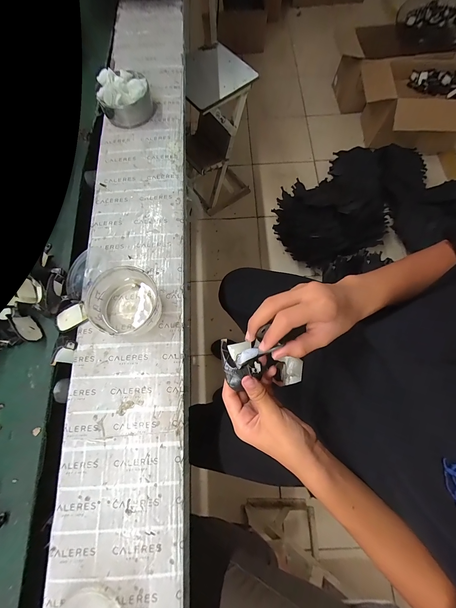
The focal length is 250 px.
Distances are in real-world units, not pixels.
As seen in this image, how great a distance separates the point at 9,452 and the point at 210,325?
0.954 m

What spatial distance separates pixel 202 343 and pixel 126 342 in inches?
34.06

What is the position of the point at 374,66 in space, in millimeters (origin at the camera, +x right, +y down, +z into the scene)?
(816, -1328, 1417)

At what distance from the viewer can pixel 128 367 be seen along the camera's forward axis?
1.467 ft

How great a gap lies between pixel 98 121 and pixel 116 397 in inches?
27.94

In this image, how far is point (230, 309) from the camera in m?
0.715

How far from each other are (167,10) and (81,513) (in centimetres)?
127.5

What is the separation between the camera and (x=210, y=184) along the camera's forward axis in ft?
5.467

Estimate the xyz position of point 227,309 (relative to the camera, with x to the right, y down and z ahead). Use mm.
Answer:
(0, 16, 720)

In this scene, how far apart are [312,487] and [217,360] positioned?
102.4 centimetres

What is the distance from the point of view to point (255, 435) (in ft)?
0.976

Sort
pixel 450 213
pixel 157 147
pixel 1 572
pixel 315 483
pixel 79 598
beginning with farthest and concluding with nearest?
1. pixel 450 213
2. pixel 157 147
3. pixel 1 572
4. pixel 79 598
5. pixel 315 483

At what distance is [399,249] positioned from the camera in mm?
1365

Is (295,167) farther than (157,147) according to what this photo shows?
Yes

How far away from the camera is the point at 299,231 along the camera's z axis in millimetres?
1335

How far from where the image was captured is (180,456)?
40.8cm

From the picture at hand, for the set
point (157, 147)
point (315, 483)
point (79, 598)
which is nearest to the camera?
point (315, 483)

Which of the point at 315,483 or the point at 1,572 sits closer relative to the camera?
the point at 315,483

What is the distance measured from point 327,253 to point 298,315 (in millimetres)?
1177

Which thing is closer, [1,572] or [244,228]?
[1,572]

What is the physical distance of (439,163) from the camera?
1.628 meters

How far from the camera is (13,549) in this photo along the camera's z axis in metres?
0.385

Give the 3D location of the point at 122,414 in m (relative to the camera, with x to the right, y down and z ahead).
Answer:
(-0.177, 0.185, 0.424)
